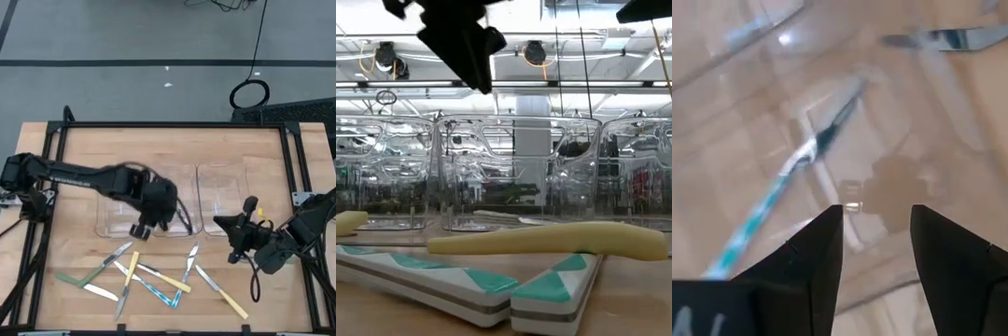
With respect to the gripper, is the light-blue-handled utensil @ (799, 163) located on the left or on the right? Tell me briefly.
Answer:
Confirmed: left.
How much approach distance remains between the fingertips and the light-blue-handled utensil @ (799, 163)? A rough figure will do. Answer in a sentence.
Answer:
The light-blue-handled utensil @ (799, 163) is 6 in ahead.
